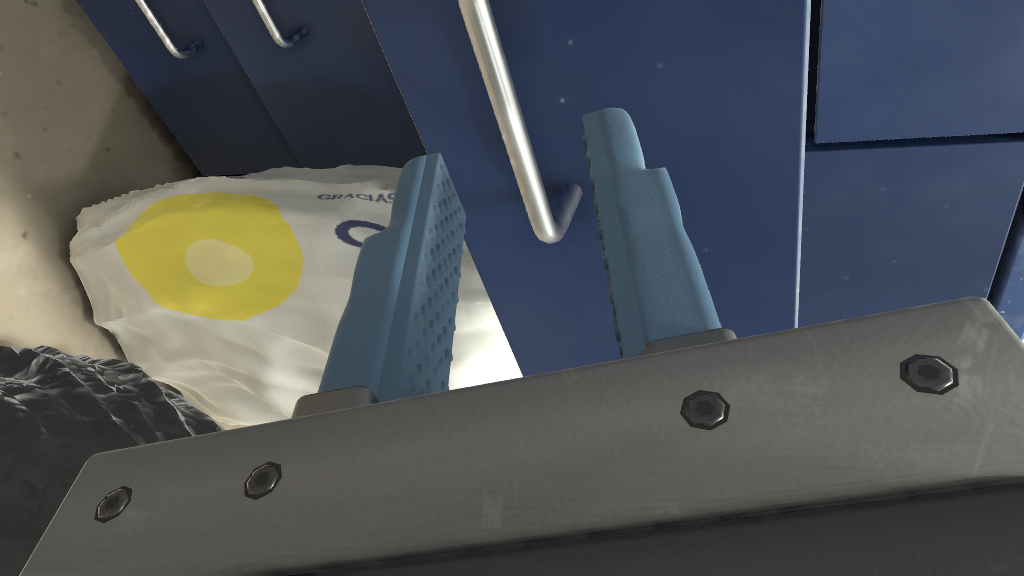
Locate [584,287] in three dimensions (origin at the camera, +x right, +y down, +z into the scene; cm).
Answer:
(2.9, 0.0, 24.8)

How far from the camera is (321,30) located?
46.2 centimetres

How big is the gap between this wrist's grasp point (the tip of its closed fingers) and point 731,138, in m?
0.07

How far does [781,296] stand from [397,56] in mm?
155

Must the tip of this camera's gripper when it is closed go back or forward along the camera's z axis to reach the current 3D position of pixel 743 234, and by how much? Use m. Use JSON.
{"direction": "forward", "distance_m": 0.052}

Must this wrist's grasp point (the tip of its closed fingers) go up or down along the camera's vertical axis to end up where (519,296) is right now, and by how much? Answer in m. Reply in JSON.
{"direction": "down", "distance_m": 0.033}

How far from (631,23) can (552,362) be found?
16.7 centimetres

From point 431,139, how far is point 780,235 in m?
0.12

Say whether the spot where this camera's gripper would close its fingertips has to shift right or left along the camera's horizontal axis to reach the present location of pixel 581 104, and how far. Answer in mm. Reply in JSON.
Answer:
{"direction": "right", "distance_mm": 19}

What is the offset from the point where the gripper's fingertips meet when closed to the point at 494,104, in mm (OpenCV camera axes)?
(-7, -19, 11)

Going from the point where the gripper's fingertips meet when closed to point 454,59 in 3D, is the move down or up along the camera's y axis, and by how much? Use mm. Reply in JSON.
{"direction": "up", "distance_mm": 42}

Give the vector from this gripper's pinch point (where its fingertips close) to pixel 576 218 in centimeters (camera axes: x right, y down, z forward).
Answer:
(2.1, 0.4, 7.2)

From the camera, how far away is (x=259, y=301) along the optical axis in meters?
0.46

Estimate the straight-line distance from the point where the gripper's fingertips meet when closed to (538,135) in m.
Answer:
0.06

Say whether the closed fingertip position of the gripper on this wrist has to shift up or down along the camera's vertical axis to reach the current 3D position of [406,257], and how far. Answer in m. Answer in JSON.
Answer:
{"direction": "down", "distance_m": 0.024}

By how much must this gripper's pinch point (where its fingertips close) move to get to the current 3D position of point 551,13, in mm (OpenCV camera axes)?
(9, -47, 20)

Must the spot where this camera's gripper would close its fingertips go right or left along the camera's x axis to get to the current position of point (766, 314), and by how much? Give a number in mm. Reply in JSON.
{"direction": "right", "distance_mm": 91}

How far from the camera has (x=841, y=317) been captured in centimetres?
51.3

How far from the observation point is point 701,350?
6.7 cm

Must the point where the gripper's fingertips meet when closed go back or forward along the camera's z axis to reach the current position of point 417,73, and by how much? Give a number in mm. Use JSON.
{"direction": "forward", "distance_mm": 50}
